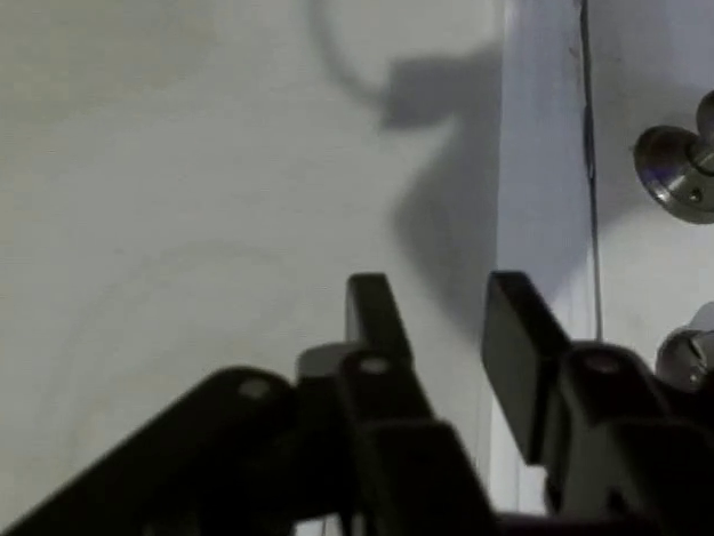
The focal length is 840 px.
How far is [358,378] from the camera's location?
0.413ft

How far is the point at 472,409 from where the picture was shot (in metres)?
0.396

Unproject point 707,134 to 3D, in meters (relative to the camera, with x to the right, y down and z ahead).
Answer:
(0.199, -0.076, 0.495)

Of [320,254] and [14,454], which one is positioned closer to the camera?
[14,454]

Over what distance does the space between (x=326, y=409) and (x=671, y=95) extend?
1.655 ft

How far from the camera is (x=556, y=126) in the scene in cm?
50.7

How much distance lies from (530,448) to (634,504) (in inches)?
2.11

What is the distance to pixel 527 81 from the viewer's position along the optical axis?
515mm

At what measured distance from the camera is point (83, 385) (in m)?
0.335

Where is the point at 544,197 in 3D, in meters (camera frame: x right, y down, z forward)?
(0.103, -0.040, 0.476)

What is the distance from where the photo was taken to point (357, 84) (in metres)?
0.464

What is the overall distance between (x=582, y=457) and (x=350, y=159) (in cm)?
32.7

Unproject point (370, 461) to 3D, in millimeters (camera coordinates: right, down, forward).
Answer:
(1, 23, 98)

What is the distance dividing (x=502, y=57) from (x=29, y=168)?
291 mm

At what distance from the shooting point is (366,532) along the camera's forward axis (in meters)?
0.094

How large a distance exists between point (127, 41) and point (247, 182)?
0.322ft

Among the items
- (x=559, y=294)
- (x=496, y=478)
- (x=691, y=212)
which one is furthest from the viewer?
(x=691, y=212)

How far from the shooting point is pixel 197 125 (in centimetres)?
41.3

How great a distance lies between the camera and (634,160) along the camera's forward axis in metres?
0.521

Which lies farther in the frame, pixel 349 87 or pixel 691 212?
pixel 691 212

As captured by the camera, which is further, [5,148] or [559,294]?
[559,294]

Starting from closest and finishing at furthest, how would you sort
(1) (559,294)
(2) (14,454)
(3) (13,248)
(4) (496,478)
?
(2) (14,454) → (3) (13,248) → (4) (496,478) → (1) (559,294)

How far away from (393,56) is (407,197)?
0.096 m
